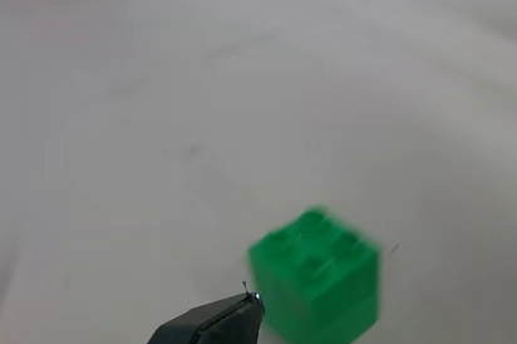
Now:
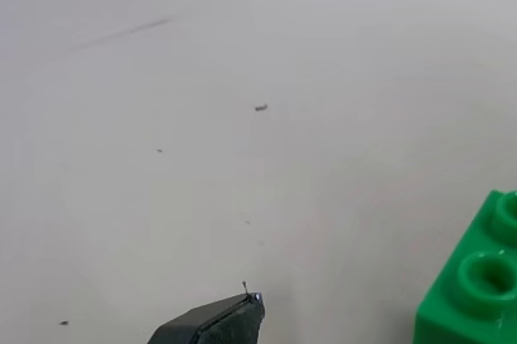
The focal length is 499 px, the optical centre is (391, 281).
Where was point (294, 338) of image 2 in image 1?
[206, 291]
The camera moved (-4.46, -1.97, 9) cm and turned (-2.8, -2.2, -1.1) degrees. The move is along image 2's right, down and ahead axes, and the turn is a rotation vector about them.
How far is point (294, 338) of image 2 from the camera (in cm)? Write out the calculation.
Same point in image 1: (206, 291)
Lens distortion: small
Without the rotation = (206, 291) rotated by (2.8, 2.2, 1.1) degrees = (228, 263)
Parallax in y = 263 - 338 = -75 px
Pixels from centre = 263 - 281 = -18 px
Depth = (focal length × move down - pixels from centre × move ahead) / parallax = (499 × (-1.97) - (-18) × 9) / (-75) = (-983.03 - (-162)) / (-75) = -821.03 / (-75) = 10.9 cm
